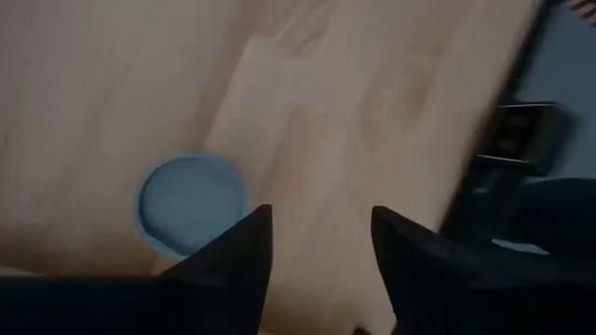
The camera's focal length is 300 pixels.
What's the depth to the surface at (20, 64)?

17.6cm

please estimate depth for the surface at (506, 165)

21.7cm

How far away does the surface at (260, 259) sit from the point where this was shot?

8.1cm

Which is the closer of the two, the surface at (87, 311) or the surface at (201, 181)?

the surface at (87, 311)

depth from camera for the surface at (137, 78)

19.0cm

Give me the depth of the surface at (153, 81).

19.3cm

